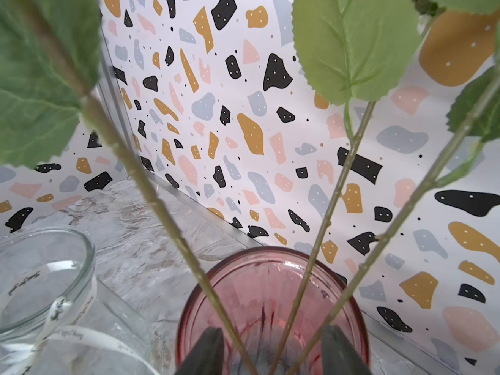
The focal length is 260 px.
[INFO] claw alignment to the big leaf at (353, 13): right by 0.041 m, up by 0.107 m
[INFO] the green stem at (303, 285) lateral side vs the fingertips: right
[INFO] jaw tips to the green stem at (303, 285) forward along the tool axis: 0.056 m
[INFO] axial distance tip to the big leaf at (353, 13): 0.097 m
